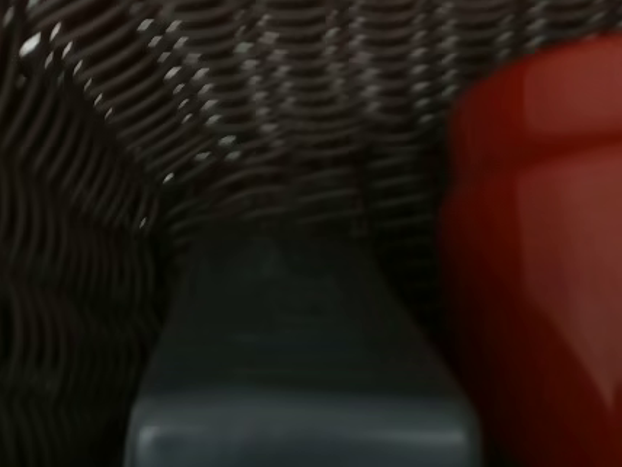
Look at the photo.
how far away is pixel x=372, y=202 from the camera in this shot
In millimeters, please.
about 242 millimeters
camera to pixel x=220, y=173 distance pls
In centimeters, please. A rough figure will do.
about 24 centimeters
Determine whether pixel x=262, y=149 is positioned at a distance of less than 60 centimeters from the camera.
yes
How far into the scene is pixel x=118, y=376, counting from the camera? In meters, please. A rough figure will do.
about 0.22 meters
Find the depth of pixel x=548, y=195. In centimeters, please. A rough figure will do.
about 16 centimeters
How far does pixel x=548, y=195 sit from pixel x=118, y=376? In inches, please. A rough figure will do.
about 4 inches
